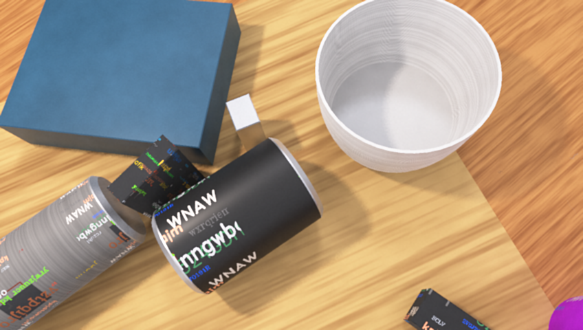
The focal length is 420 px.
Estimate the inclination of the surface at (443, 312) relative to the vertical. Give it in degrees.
90

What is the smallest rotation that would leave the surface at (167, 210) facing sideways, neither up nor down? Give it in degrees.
50

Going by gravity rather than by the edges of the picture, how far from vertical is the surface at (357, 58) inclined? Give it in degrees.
14

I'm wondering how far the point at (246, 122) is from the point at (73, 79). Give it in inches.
6.4

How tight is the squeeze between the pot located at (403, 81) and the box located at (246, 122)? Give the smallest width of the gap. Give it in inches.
1.9

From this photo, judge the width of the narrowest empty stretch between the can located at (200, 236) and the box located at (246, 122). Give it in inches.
0.5

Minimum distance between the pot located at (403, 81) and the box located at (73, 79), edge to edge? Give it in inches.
3.4

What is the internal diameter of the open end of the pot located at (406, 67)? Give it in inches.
5.0

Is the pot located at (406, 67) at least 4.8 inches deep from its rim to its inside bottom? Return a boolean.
False

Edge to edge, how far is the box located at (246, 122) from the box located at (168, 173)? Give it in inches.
1.7

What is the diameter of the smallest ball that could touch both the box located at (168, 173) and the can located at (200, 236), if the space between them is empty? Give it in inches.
0.2

